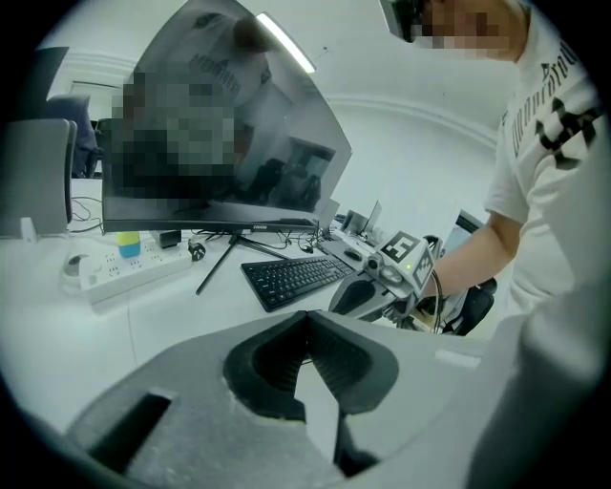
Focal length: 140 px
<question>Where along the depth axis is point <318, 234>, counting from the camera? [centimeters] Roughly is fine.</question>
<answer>92 centimeters.</answer>
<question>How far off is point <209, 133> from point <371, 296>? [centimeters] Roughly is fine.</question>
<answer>35 centimeters.</answer>
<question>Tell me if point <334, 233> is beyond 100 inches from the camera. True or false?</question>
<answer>False.</answer>
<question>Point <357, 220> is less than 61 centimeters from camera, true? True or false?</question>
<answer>False.</answer>
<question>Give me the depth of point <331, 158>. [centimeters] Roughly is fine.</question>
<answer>44 centimeters.</answer>
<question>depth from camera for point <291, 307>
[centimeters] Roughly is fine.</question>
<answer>30 centimeters.</answer>
